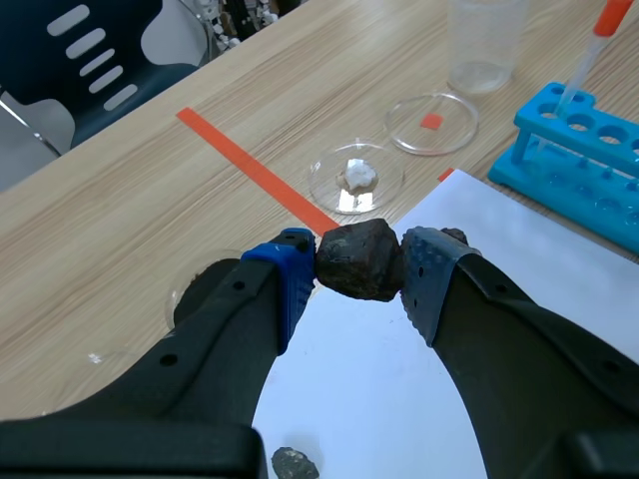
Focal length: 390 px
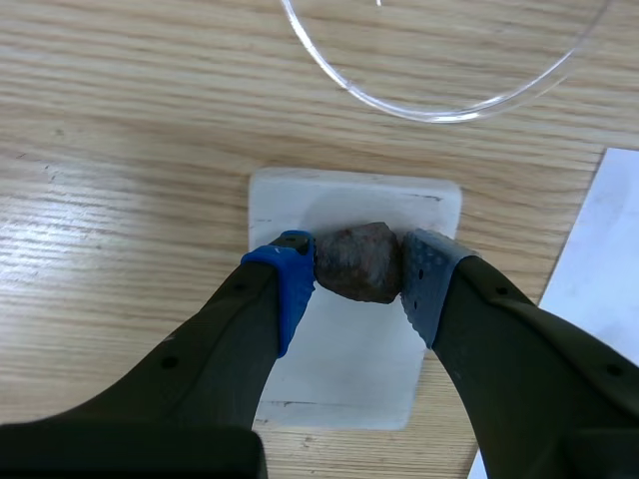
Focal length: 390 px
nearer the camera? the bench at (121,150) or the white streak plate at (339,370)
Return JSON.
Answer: {"result": "bench"}
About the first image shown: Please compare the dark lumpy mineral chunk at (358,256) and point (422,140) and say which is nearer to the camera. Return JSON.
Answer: {"result": "dark lumpy mineral chunk at (358,256)"}
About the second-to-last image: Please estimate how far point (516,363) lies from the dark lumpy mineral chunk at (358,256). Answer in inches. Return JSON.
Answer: {"result_in": 2.2}
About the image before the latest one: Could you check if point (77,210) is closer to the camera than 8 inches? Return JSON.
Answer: {"result": false}
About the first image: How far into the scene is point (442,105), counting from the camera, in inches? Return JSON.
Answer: {"result_in": 16.3}
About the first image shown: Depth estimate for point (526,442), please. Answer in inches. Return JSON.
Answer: {"result_in": 3.0}
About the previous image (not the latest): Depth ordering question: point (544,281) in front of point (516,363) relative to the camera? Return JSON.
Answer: {"result": false}
